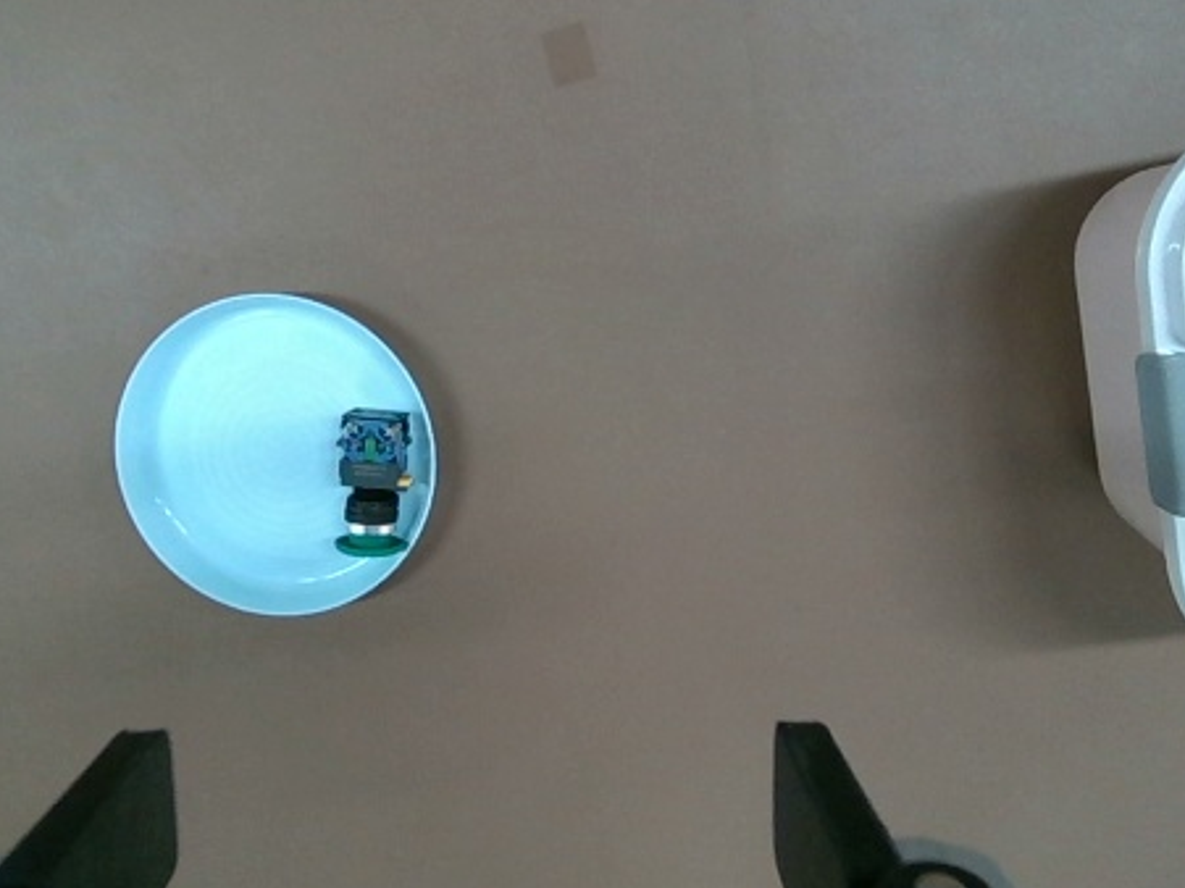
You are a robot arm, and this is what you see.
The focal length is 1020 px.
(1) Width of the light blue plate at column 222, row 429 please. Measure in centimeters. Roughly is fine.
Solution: It measures about 19 centimeters.
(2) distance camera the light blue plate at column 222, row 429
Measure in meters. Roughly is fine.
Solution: About 0.59 meters.
